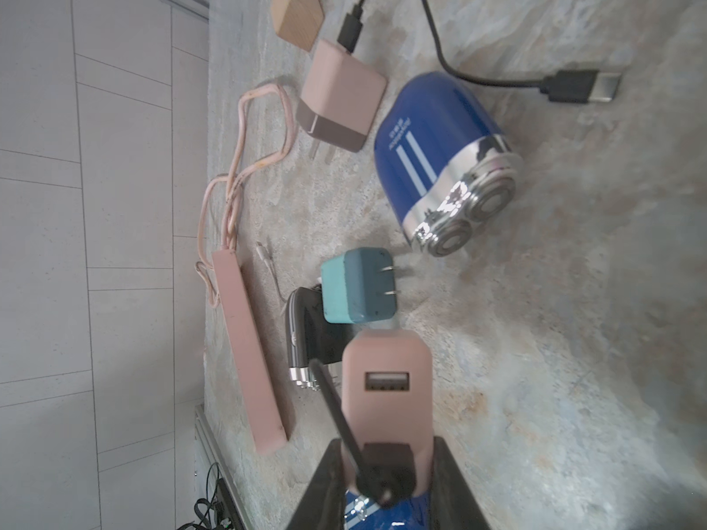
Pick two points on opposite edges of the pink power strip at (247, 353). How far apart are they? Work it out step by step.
True span ≈ 22.7 cm
Endpoints: (220, 250), (273, 451)
Span in pixels = sqrt((273 - 220)^2 + (451 - 250)^2) = 208 px
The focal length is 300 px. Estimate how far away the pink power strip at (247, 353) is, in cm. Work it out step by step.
Depth = focal length * true span / span in pixels = 300 * 22.7 / 208 = 32.7 cm
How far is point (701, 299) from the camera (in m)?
0.09
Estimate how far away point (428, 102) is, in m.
0.12
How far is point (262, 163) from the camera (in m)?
0.32
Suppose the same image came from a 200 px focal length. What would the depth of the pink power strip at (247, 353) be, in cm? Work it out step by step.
Depth = focal length * true span / span in pixels = 200 * 22.7 / 208 = 21.8 cm
